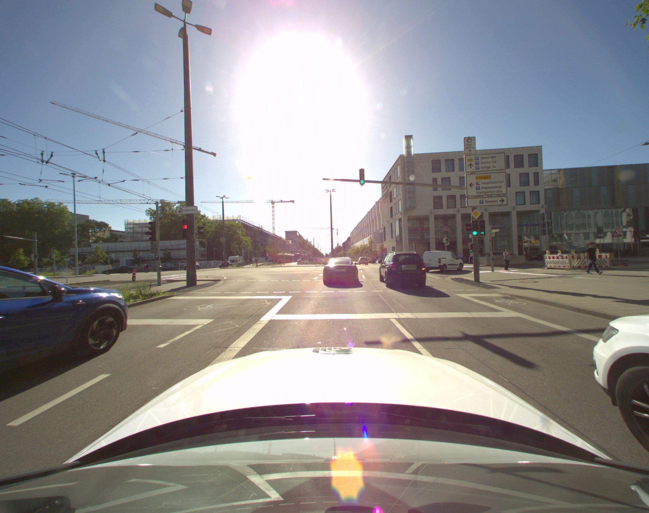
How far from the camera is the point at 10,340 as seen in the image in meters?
2.82

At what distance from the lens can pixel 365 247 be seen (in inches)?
2902

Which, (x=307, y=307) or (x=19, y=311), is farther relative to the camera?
(x=307, y=307)

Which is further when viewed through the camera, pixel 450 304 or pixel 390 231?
pixel 390 231

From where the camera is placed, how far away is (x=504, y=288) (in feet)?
33.8

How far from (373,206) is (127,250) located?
75.1 metres

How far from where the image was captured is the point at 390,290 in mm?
10582

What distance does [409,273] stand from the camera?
1075cm

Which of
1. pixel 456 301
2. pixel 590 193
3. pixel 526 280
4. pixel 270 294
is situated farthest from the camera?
pixel 590 193

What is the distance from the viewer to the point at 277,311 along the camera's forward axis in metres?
6.95

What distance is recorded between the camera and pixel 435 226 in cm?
4677

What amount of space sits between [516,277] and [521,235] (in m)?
49.1

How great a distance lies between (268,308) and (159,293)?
5514 millimetres

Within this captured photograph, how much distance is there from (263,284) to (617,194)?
230 ft

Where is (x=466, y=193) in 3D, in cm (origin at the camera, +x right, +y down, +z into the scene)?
(733, -326, 1293)

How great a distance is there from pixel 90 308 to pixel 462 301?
360 inches

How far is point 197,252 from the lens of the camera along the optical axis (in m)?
75.9

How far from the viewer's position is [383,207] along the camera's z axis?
6349 cm

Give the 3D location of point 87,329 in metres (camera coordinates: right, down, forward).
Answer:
(-3.76, 1.14, 3.77)

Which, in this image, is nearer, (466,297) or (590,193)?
(466,297)

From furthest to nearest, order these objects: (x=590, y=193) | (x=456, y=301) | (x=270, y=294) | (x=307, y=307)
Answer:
(x=590, y=193) > (x=270, y=294) > (x=456, y=301) > (x=307, y=307)

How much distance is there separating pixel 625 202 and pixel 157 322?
75741mm

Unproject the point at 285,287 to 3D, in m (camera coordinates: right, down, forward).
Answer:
(-2.15, 1.59, 11.96)
